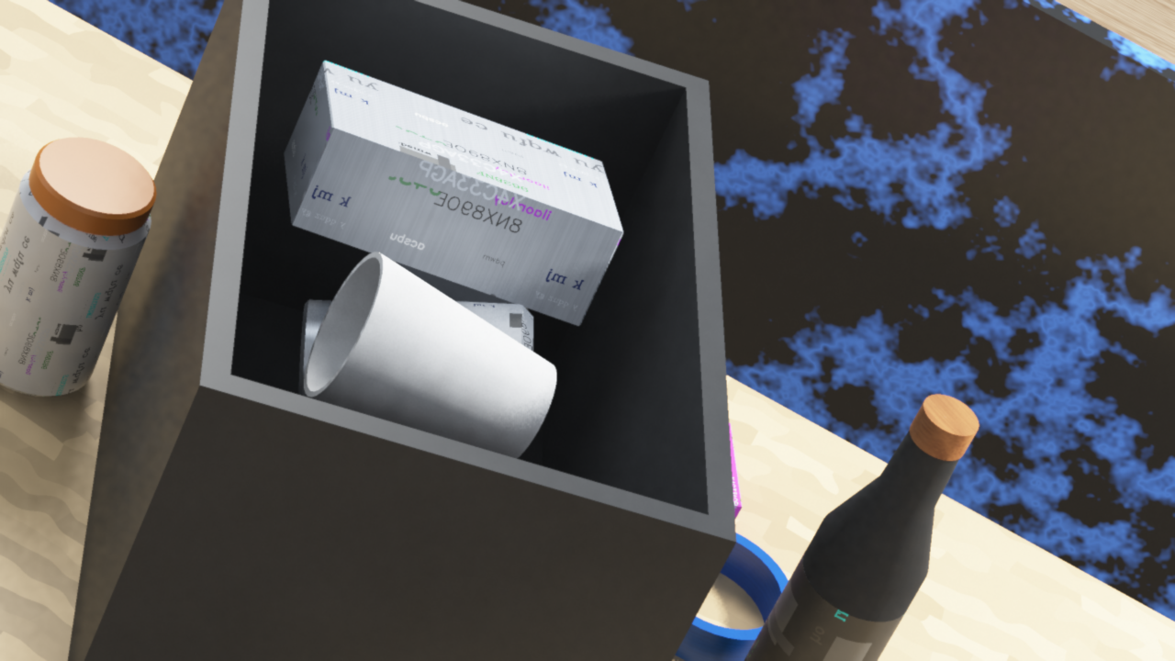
direct distance the bottle at pixel <870, 550>–the cup at pixel <426, 363> (meters) = 0.25
depth of the bottle at pixel <870, 550> (meters) = 1.93
the surface at <316, 342> camera range (meters) = 1.90
distance camera to the jar at pixel <68, 262> (meters) = 1.96
camera range to the surface at <139, 361> (meters) = 1.95
camera depth of the surface at <665, 616> (meters) = 1.81
viewer distance to the box at pixel <451, 194> (meters) = 1.93
